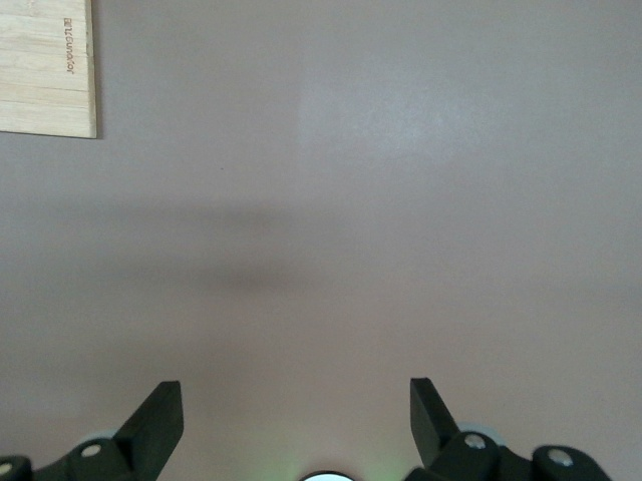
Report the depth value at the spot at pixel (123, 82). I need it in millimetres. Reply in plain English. From the viewpoint of this photo, the spot at pixel (123, 82) is 548 mm away.
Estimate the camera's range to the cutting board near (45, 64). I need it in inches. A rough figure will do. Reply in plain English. The cutting board near (45, 64) has a depth from the camera of 21 in.
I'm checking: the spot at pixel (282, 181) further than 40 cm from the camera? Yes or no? Yes.
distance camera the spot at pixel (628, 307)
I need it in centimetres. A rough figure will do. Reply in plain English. From where the picture was taken, the spot at pixel (628, 307) is about 62 cm away.
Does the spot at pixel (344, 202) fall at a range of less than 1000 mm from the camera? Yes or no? Yes.
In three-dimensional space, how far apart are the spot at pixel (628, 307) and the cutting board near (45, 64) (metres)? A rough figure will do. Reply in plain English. Going straight from the spot at pixel (628, 307) to the cutting board near (45, 64) covers 0.94 m.
